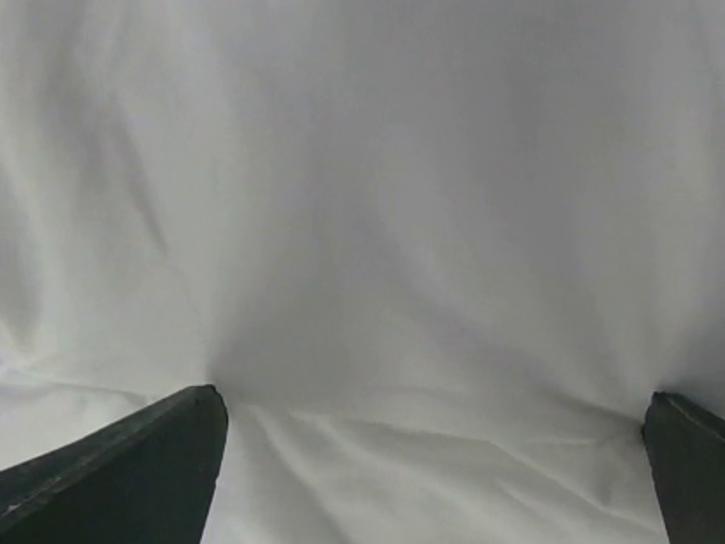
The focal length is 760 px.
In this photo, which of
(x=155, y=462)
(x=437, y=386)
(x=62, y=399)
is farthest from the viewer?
(x=62, y=399)

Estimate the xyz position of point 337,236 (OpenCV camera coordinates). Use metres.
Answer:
(-0.004, -0.006, 0.139)

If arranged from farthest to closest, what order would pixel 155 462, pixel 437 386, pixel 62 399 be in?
pixel 62 399
pixel 437 386
pixel 155 462

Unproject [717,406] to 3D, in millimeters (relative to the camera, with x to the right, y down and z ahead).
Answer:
(66, 25, 132)

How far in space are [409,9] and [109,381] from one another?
0.329 ft

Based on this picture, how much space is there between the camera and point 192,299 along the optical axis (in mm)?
153

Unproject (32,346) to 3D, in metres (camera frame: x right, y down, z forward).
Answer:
(-0.069, 0.016, 0.170)

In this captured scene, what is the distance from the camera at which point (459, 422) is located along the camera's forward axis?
14.9 centimetres

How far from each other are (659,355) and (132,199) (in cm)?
10.3

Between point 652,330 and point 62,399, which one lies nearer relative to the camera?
point 652,330

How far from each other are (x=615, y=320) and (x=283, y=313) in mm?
63

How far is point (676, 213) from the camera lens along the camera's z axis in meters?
0.121

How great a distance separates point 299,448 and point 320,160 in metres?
0.064

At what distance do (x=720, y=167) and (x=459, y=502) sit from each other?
0.086 m

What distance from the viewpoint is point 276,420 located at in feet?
0.533

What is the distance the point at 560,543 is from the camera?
153mm

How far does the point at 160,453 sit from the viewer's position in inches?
4.87

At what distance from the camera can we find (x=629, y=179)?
12.2cm

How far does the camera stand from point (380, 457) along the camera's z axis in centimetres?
15.9

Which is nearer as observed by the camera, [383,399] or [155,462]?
[155,462]

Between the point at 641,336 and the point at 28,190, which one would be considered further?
the point at 28,190

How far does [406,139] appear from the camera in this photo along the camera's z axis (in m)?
0.130

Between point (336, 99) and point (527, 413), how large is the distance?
6.9cm
